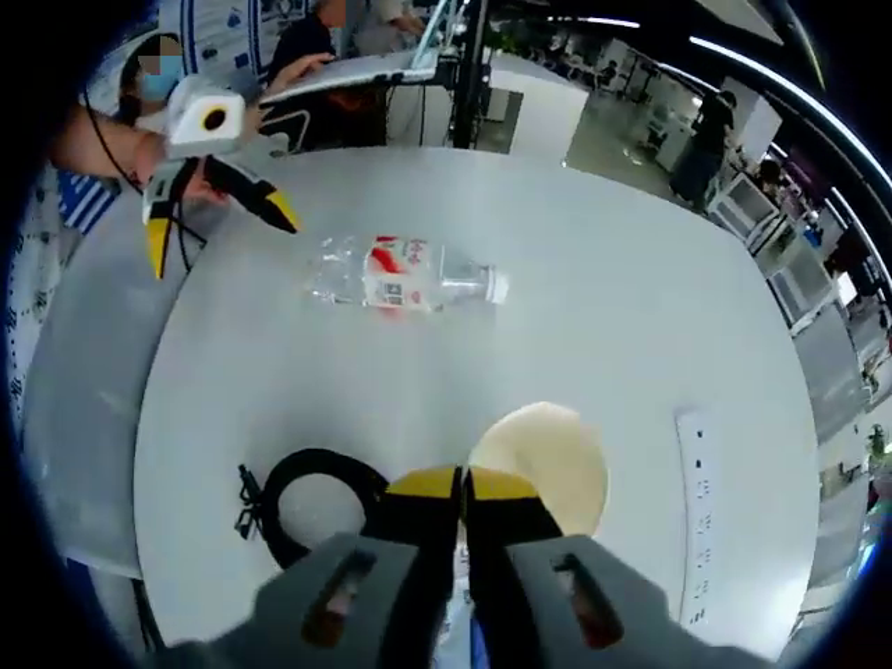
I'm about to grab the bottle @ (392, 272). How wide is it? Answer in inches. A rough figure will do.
2 inches

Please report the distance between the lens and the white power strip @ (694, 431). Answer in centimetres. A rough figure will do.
23 centimetres

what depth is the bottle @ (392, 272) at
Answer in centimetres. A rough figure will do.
21 centimetres

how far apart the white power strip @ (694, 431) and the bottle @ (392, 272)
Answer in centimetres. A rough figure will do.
34 centimetres

